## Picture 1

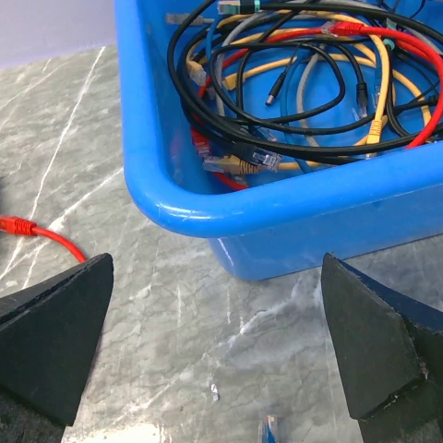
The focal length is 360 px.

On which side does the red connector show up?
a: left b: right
a

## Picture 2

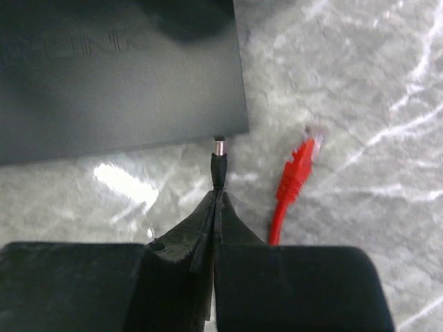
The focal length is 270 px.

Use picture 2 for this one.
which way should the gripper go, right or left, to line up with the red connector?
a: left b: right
b

